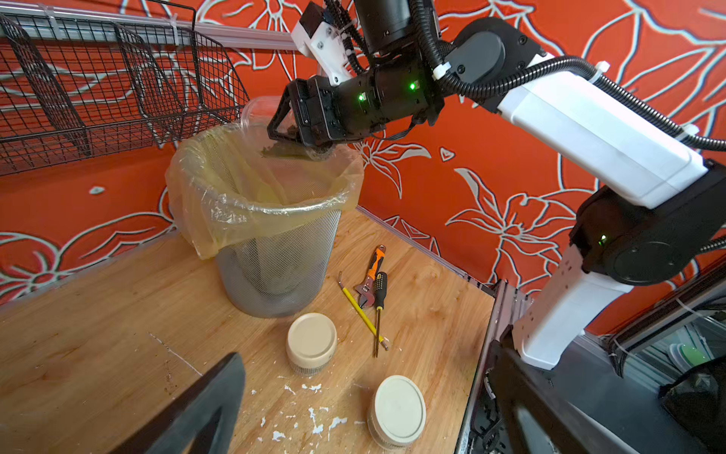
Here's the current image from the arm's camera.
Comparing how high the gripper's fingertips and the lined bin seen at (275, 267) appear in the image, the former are lower.
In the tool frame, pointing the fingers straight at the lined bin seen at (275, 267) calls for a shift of 15.1 centimeters left and 16.6 centimeters down.
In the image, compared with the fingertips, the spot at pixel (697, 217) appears higher.
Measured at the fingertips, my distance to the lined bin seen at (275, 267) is 35.7 centimeters.
